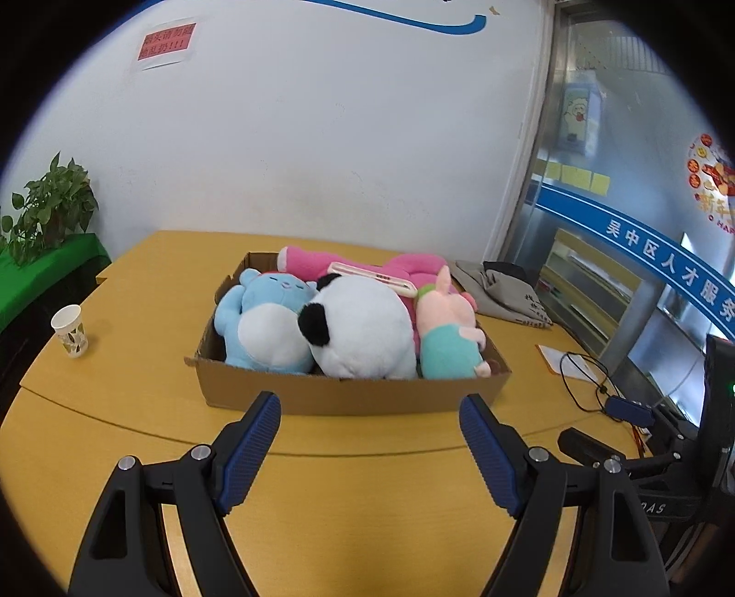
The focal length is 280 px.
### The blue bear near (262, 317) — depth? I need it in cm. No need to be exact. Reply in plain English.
In camera coordinates, the blue bear near (262, 317) has a depth of 33 centimetres.

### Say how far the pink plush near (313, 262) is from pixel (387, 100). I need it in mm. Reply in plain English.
The estimated distance from pixel (387, 100) to the pink plush near (313, 262) is 637 millimetres.

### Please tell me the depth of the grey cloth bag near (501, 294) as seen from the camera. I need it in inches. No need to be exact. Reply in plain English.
The camera is separated from the grey cloth bag near (501, 294) by 29 inches.

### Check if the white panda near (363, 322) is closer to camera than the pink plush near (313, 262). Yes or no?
yes

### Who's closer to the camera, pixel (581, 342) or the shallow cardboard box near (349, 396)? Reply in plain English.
Between the shallow cardboard box near (349, 396) and pixel (581, 342), the nearer to the camera turns out to be the shallow cardboard box near (349, 396).

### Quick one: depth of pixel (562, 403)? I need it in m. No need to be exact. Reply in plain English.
Pixel (562, 403) lies at roughly 0.44 metres from the camera.

